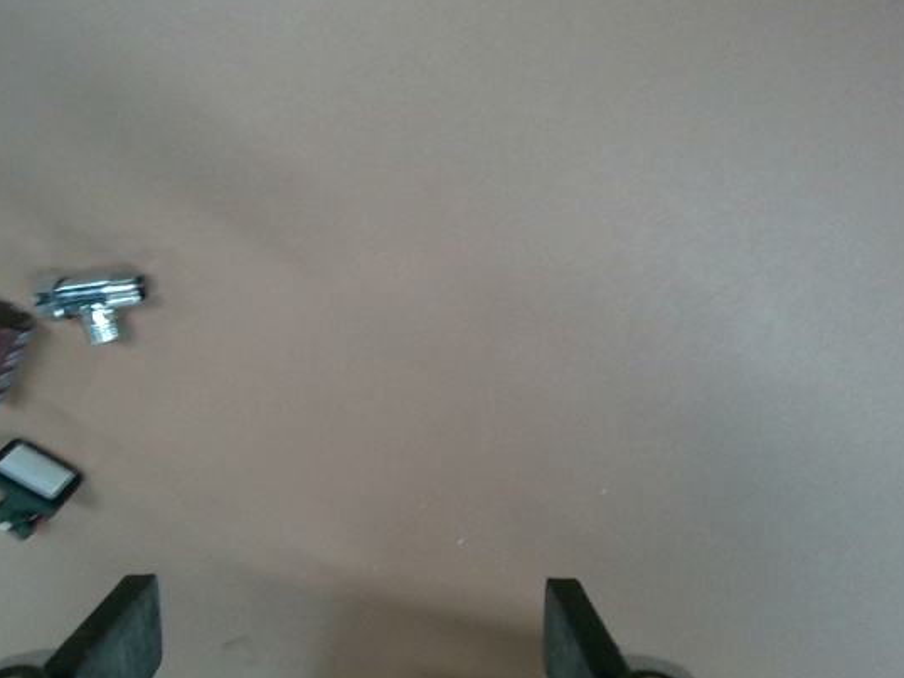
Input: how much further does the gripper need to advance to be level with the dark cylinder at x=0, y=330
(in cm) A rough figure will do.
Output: 21 cm
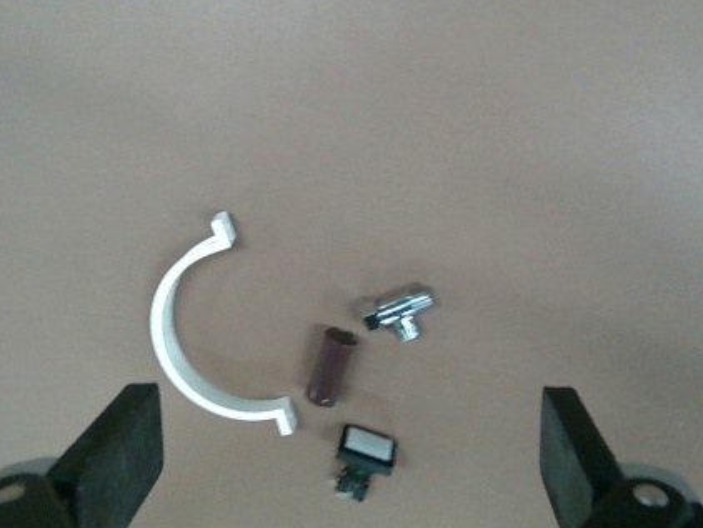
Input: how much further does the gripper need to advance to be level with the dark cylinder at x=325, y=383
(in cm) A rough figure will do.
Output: 37 cm
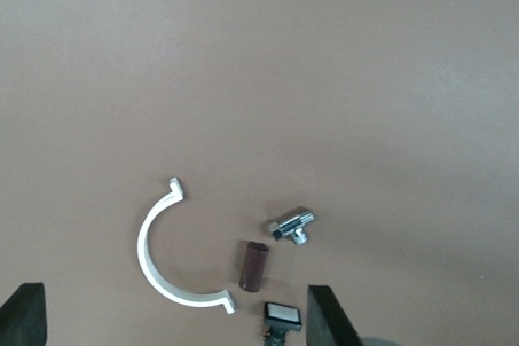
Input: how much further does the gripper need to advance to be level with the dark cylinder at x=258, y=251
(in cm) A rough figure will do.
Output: 41 cm
